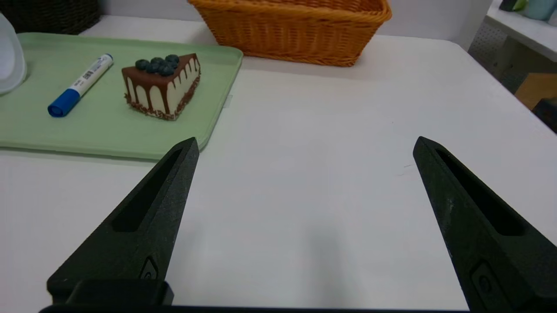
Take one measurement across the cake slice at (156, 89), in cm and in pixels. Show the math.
Real size ≈ 8.4 cm
Endpoints: (126, 94), (197, 83)
Apparent size = √((197 - 126)² + (94 - 83)²) = 72 px
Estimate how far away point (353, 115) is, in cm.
34.5
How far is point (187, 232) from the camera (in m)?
0.214
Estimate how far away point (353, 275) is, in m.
0.195
